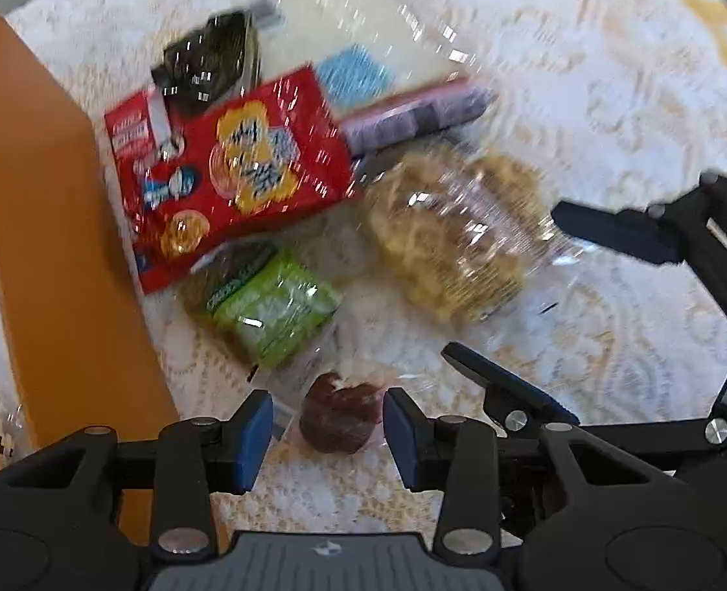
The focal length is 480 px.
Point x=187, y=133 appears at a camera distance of 22.6 cm.
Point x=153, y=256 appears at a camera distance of 21.5 cm.
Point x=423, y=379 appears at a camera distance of 22.6 cm.
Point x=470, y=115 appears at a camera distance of 22.9 cm.
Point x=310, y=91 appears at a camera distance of 22.2 cm.
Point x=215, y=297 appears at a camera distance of 21.9 cm.
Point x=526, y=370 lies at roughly 22.5 cm from the camera.
